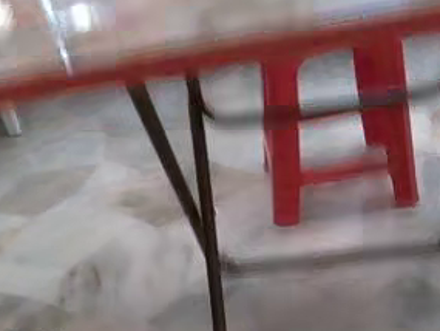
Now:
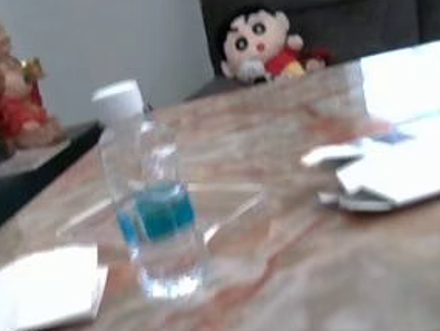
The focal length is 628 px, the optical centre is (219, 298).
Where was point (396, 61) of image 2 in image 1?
out of view
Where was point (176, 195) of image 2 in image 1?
out of view
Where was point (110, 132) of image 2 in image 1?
out of view
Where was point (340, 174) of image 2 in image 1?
out of view
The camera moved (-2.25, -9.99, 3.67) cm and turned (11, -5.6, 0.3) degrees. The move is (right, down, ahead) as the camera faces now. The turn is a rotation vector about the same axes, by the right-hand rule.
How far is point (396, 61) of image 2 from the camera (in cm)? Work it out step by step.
In image 1: out of view, so can't triangulate
Depth by eye ≈ 88.4 cm
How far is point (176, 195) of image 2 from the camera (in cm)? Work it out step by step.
In image 1: out of view, so can't triangulate
Depth by eye ≈ 39.4 cm
